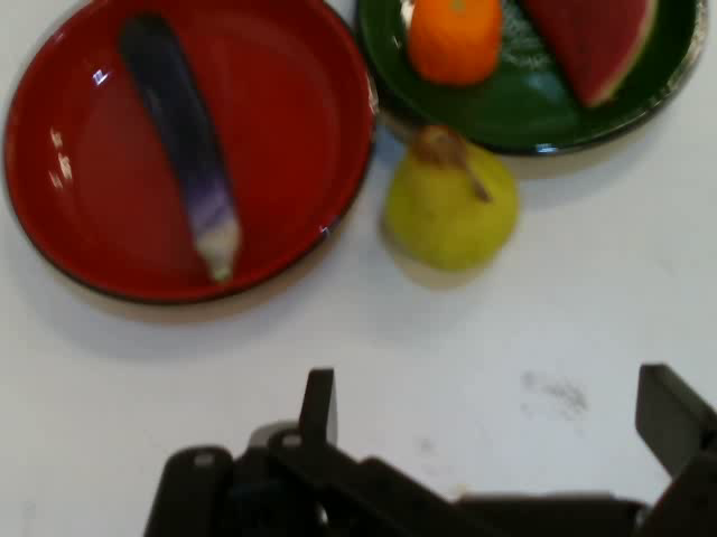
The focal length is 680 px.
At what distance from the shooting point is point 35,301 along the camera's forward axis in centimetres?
44.0

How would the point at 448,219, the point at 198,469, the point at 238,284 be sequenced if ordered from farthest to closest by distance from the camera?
the point at 238,284
the point at 448,219
the point at 198,469

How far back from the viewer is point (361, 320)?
41.3 centimetres

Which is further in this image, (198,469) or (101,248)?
(101,248)

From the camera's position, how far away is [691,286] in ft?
1.31

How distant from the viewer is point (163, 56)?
432mm

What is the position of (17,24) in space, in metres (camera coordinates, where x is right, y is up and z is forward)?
(-0.257, 0.184, 0.514)

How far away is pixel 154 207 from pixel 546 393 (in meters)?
0.27

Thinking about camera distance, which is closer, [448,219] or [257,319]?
[448,219]

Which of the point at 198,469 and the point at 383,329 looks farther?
the point at 383,329

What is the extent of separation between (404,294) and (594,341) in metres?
0.11

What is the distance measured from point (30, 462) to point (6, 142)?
201 mm

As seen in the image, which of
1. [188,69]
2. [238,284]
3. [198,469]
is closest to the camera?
[198,469]

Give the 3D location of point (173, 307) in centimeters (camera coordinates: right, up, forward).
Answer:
(-11.7, -2.5, 42.9)

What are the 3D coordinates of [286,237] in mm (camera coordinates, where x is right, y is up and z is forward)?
(-46, 19, 427)

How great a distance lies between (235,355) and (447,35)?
9.26 inches

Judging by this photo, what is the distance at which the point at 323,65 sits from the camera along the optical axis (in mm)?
456

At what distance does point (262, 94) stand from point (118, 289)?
165mm

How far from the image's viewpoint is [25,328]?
1.425 feet

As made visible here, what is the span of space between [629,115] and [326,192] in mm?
187

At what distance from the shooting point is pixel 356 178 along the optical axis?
406mm

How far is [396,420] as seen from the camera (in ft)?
1.28

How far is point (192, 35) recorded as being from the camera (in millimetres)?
481
